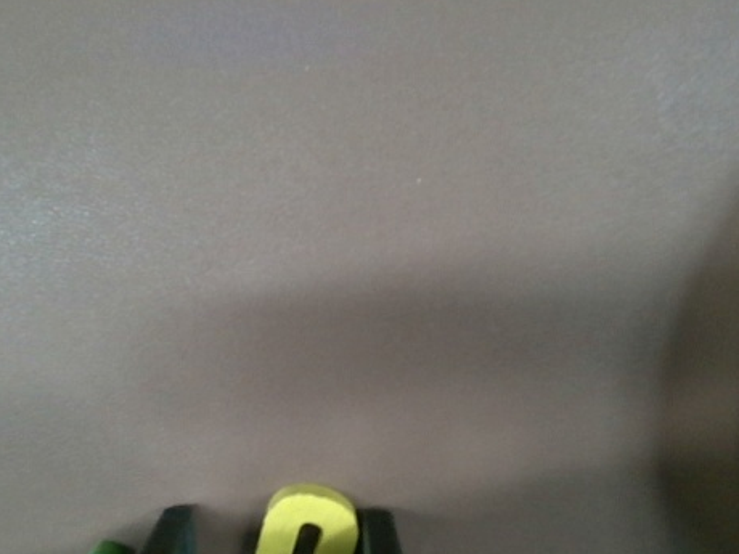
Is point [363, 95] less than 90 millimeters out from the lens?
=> nope
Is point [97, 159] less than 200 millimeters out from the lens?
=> yep
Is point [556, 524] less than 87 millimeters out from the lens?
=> nope
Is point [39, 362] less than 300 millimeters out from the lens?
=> yep
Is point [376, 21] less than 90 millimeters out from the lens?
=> nope
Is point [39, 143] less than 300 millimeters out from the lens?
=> yep
